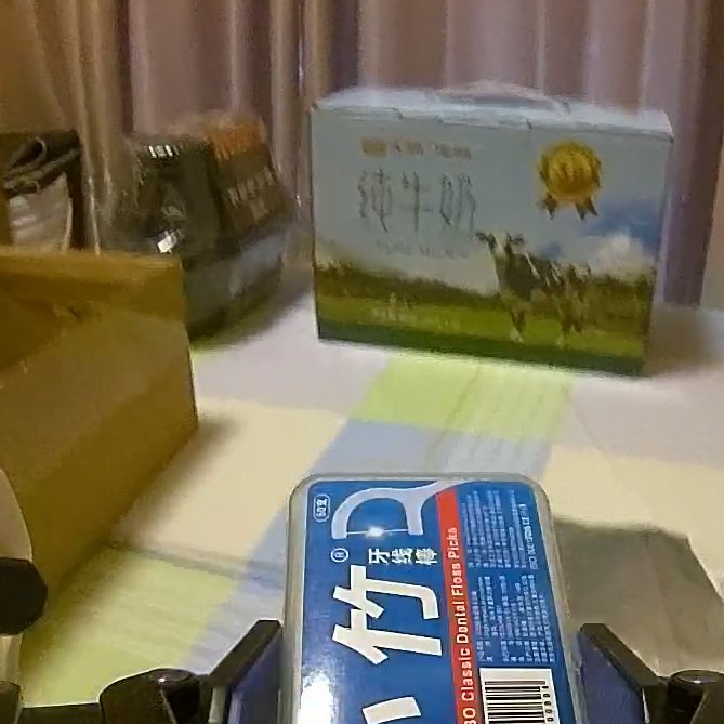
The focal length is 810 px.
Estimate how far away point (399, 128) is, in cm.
57.1
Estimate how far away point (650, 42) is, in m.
1.32
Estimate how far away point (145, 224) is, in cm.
60.2
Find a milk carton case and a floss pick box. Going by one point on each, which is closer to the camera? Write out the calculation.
Milk carton case: pixel (488, 229), depth ≈ 59.9 cm
Floss pick box: pixel (435, 655), depth ≈ 12.4 cm
Depths: 12.4 < 59.9
Answer: floss pick box
